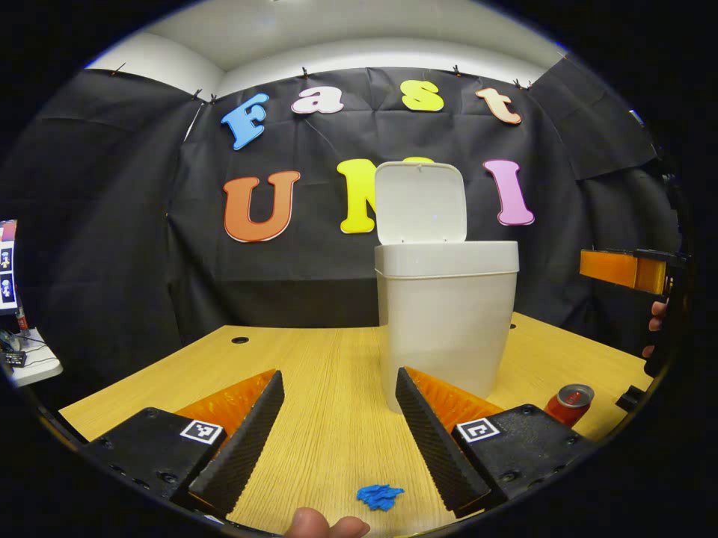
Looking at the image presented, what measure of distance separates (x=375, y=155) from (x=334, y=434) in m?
0.837

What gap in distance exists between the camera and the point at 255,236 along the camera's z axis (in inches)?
28.49

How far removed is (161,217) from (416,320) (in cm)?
91.1

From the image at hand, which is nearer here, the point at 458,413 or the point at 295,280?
the point at 458,413

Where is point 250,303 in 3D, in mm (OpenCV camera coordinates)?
(-359, 131, 724)

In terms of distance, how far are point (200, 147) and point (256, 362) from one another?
3.062 ft

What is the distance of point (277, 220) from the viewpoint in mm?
723

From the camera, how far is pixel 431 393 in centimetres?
11.2

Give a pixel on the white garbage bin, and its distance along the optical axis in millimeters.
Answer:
[444,321], 257 millimeters

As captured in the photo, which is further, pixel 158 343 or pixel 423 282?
pixel 158 343

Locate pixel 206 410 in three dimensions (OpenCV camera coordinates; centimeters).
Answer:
(-7.1, 7.7, 7.6)

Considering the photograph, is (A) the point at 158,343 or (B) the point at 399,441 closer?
(B) the point at 399,441

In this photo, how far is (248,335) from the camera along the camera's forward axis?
609mm

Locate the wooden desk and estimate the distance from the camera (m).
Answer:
(316, 373), 0.411 m

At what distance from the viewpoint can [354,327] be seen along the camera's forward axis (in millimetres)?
697

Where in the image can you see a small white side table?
[28, 359]

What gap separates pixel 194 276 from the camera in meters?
0.717

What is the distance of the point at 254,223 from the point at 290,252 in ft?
0.581

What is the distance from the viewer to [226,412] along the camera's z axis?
0.080 metres

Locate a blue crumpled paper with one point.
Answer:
(380, 496)

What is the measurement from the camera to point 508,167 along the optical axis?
67.7 centimetres

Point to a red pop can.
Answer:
(568, 403)
